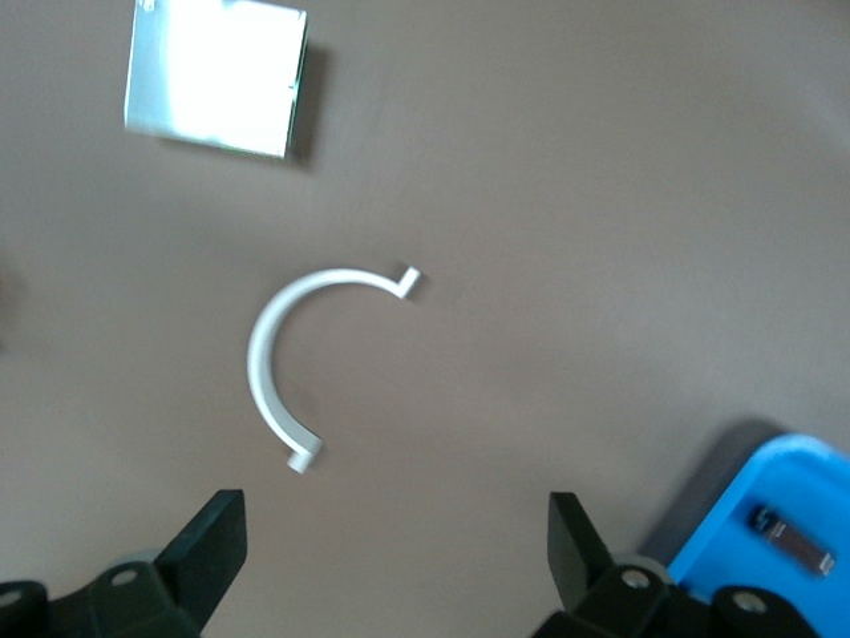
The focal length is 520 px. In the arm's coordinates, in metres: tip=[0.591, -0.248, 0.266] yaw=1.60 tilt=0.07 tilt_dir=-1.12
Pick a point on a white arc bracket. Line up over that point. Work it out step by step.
White arc bracket: at (260, 358)
Where the gripper would land: (437, 359)
Error right in the image ~ -0.148 m
Error up in the image ~ 0.005 m
Image right, in the arm's axes = (cos(yaw), sin(yaw)) = (cos(1.60), sin(1.60)) = (-0.029, 1.000)
Image up, in the arm's axes = (-sin(yaw), cos(yaw)) = (-1.000, -0.029)
Move = error right * image right + error up * image up = -0.148 * (-0.029, 1.000) + 0.005 * (-1.000, -0.029) = (-0.001, -0.148) m
Goal = tip + move = (0.591, -0.248) + (-0.001, -0.148) = (0.590, -0.396) m
Length of the move = sqrt((-0.001)**2 + (-0.148)**2) = 0.148 m
Lined up before moving (within 0.02 m)? 0.148 >= 0.02, so no
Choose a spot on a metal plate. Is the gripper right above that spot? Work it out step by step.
Metal plate: at (217, 73)
Where the gripper would land: (437, 359)
Error right in the image ~ -0.159 m
Error up in the image ~ 0.226 m
Image right, in the arm's axes = (cos(yaw), sin(yaw)) = (cos(1.60), sin(1.60)) = (-0.029, 1.000)
Image up, in the arm's axes = (-sin(yaw), cos(yaw)) = (-1.000, -0.029)
Move = error right * image right + error up * image up = -0.159 * (-0.029, 1.000) + 0.226 * (-1.000, -0.029) = (-0.221, -0.166) m
Goal = tip + move = (0.591, -0.248) + (-0.221, -0.166) = (0.370, -0.414) m
Length of the move = sqrt((-0.221)**2 + (-0.166)**2) = 0.276 m
Lined up (within 0.02 m)? 0.276 >= 0.02, so no
